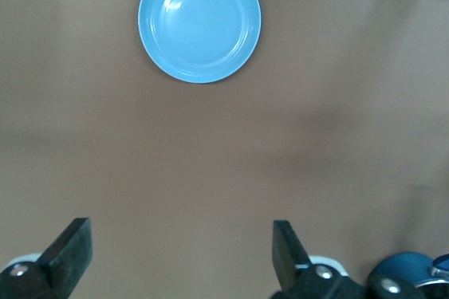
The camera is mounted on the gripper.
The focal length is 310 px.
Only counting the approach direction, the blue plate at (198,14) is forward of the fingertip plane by 37.6 cm.
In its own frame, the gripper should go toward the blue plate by 0.4 cm to the right and 18.6 cm up.
